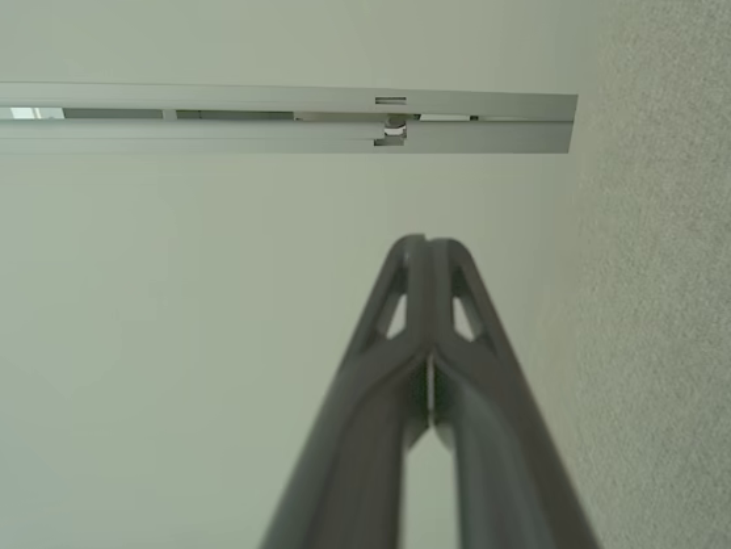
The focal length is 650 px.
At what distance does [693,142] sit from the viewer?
24.1 cm

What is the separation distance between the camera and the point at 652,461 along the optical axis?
0.980ft

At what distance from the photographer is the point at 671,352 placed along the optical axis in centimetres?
27.3

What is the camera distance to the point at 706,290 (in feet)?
0.78

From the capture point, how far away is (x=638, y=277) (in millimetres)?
308
